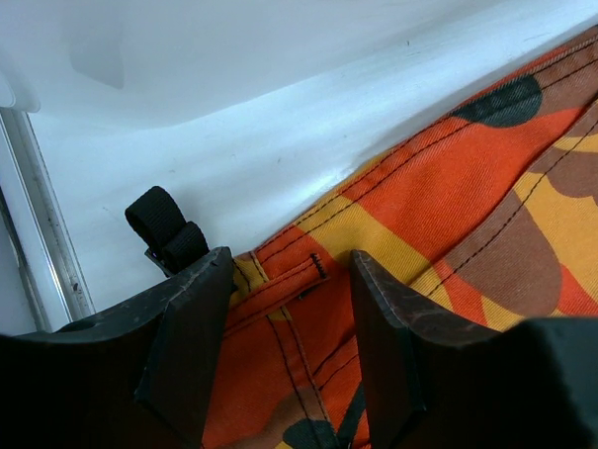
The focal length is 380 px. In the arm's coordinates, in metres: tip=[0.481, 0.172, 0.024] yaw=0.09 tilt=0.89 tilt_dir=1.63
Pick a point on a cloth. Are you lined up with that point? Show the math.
Cloth: pixel (526, 156)
Going straight down, the gripper lands at: (280, 254)
Offset right in the picture ≈ 0.108 m
Offset up in the picture ≈ 0.041 m
Picture right, in the arm's axes = (cos(yaw), sin(yaw)) = (cos(0.09), sin(0.09)) = (0.996, 0.090)
Picture up, in the arm's axes = (-sin(yaw), cos(yaw)) = (-0.090, 0.996)
Move = offset right × picture right + offset up × picture up = 0.108 × (0.996, 0.090) + 0.041 × (-0.090, 0.996) = (0.104, 0.051) m
Goal = tip + move = (0.481, 0.172) + (0.104, 0.051) = (0.585, 0.223) m
Distance to move = √(0.104² + 0.051²) = 0.116 m
Lined up (within 0.02 m)? 0.116 ≥ 0.02, so no
